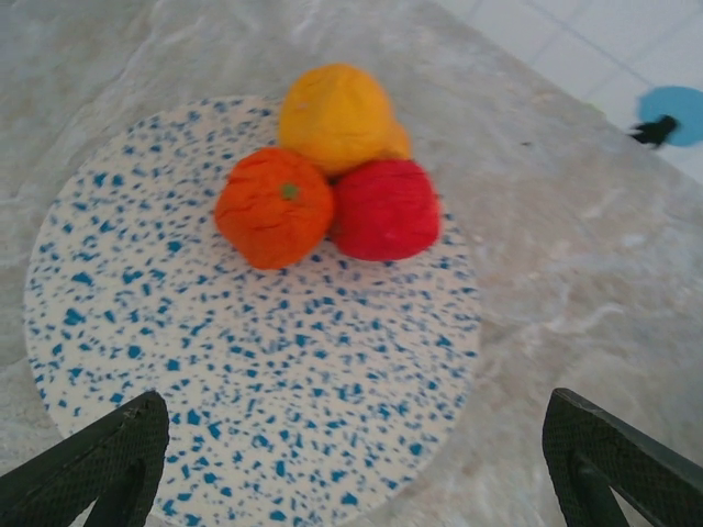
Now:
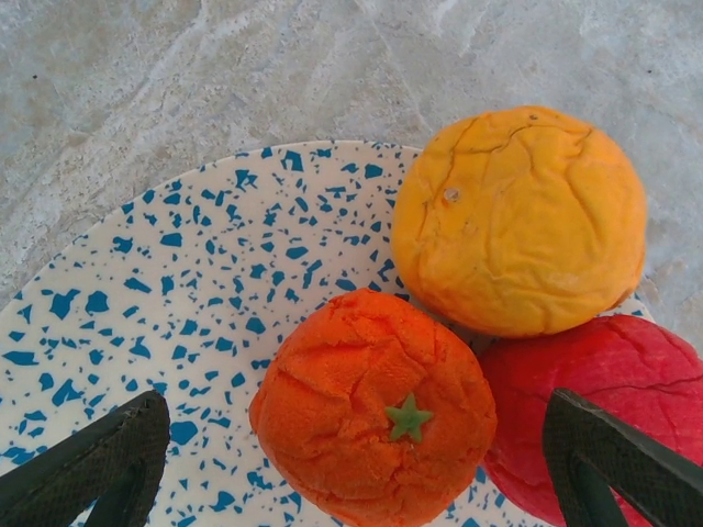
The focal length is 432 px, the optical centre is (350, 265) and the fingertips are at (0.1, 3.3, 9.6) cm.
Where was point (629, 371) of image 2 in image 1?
[388, 170]
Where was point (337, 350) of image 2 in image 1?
[253, 164]
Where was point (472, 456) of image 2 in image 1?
[322, 208]
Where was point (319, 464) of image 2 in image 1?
[250, 211]
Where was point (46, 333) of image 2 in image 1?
[92, 194]
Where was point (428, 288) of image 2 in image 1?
[297, 148]
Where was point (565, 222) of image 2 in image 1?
[349, 104]
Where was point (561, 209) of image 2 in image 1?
[347, 99]
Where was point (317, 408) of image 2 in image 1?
[247, 186]
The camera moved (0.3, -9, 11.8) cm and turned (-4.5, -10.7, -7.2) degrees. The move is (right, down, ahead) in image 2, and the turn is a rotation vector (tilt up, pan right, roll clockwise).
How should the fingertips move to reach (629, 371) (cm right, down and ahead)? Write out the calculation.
In image 1: (388, 170)
Lens distortion: small
With the camera's turn undone = (388, 170) rotated by (4.5, 10.7, 7.2) degrees = (488, 141)
Disparity in y = 141 - 371 = -230 px
Pixels from centre = 141 - 265 = -124 px
Depth = (focal length * move down - pixels from centre * move ahead) / disparity = (432 * (-9) - (-124) * 11.8) / (-230) = (-3888 - (-1463.2)) / (-230) = -2424.8 / (-230) = 10.5 cm
Right of the camera ≈ 6.9 cm
Down from the camera ≈ 2.6 cm
Offset = (right, down, depth) - fingertips = (6.9, 2.6, 10.5) - (0.1, 3.3, 9.6) = (6.8, -0.7, 0.9) cm
Would closing now pinch that exact spot? no
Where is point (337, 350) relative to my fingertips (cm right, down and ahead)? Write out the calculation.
In image 1: (253, 164)
Lens distortion: small
With the camera's turn undone = (253, 164) rotated by (4.5, 10.7, 7.2) degrees = (349, 124)
Disparity in y = 124 - 350 = -226 px
Pixels from centre = 124 - 265 = -141 px
Depth = (focal length * move down - pixels from centre * move ahead) / disparity = (432 * (-9) - (-141) * 11.8) / (-226) = (-3888 - (-1663.8)) / (-226) = -2224.2 / (-226) = 9.8 cm
Right of the camera = (x - centre x) * depth / focal length = (337 - 350) * 9.8 / 432 = -0.3 cm
Down from the camera = (y - centre y) * depth / focal length = (350 - 265) * 9.8 / 432 = 1.9 cm
Offset = (right, down, depth) - fingertips = (-0.3, 1.9, 9.8) - (0.1, 3.3, 9.6) = (-0.4, -1.4, 0.2) cm
Would closing now pinch that exact spot? maybe
